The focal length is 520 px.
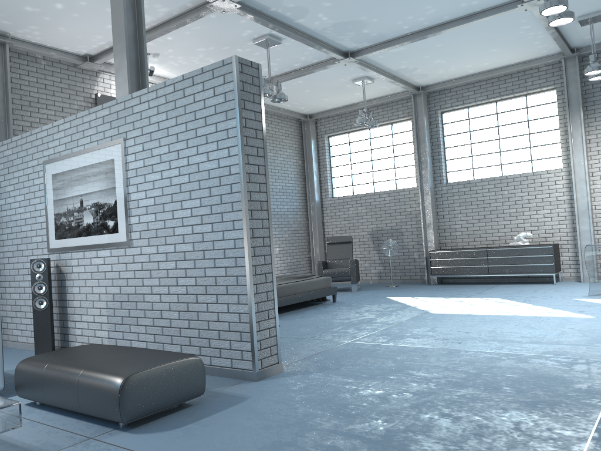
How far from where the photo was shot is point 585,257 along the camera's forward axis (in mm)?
7315

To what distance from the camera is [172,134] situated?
176 inches

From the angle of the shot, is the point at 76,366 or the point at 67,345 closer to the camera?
the point at 76,366

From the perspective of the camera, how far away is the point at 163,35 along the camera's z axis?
7185 mm

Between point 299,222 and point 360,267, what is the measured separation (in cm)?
173

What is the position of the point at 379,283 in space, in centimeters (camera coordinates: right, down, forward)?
(174, 127, 1146)

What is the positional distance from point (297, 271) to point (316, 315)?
15.3 ft

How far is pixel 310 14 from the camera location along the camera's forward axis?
6.84 m

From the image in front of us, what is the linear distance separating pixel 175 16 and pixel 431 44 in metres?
4.03

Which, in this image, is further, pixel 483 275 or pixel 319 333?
pixel 483 275

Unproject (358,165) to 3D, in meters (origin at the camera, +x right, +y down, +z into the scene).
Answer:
(1.33, -1.37, 11.99)

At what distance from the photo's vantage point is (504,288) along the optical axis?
883 cm

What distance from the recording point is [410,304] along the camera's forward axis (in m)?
7.66

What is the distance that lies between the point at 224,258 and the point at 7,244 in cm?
366

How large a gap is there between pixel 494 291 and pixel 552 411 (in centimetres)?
591

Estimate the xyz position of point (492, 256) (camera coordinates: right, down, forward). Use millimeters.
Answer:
(3521, 575, 9534)

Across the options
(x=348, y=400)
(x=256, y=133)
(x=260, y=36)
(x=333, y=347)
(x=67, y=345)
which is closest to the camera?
(x=348, y=400)

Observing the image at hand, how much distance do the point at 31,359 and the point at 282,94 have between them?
5094 millimetres

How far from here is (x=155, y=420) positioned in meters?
3.18

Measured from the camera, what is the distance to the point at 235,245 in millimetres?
4047

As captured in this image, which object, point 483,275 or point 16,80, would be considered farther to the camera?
point 483,275

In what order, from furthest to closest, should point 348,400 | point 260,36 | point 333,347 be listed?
point 260,36, point 333,347, point 348,400

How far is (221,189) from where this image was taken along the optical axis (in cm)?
413
